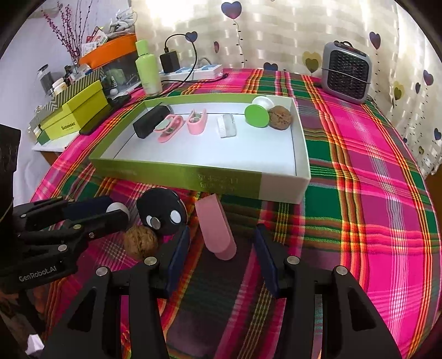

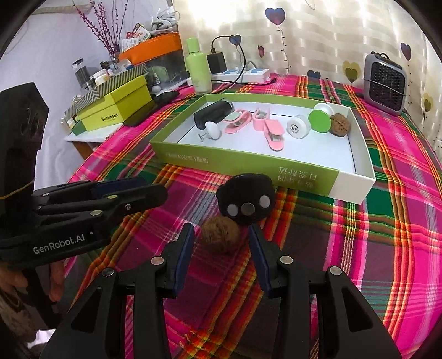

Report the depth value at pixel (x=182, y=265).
8.0 cm.
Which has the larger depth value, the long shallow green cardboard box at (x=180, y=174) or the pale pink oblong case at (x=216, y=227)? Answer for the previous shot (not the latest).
The long shallow green cardboard box.
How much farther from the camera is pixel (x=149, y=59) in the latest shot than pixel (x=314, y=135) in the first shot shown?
24.3 cm.
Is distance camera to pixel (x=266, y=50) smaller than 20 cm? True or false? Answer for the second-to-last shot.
False.
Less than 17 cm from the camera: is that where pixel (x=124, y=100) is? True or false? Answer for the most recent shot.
False.
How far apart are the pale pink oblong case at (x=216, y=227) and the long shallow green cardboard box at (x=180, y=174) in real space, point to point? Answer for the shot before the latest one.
5.7 cm.
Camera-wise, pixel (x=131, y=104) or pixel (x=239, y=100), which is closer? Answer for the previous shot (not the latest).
Pixel (x=239, y=100).
